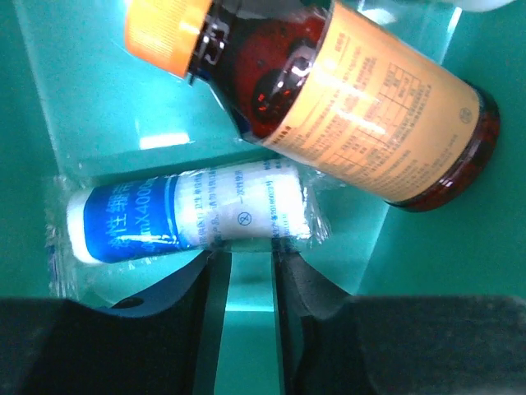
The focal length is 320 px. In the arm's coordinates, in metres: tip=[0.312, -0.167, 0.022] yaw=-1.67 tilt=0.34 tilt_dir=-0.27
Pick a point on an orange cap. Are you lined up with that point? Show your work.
Orange cap: pixel (163, 28)
Where the gripper would land: (250, 235)
Gap right in the image ≈ -0.018 m
Gap up in the image ≈ 0.090 m
Image right, in the arm's axes = (cos(yaw), sin(yaw)) = (cos(-1.67), sin(-1.67)) = (-0.099, -0.995)
Image up, in the arm's axes = (-sin(yaw), cos(yaw)) = (0.995, -0.099)
Move = gap right * image right + gap up * image up = -0.018 * (-0.099, -0.995) + 0.090 * (0.995, -0.099) = (0.091, 0.009) m
New position = tip + move = (0.312, -0.167) + (0.091, 0.009) = (0.403, -0.158) m
Length of the move = sqrt(0.091^2 + 0.009^2) = 0.091 m
Lined up (within 0.02 m)? 0.091 >= 0.02, so no
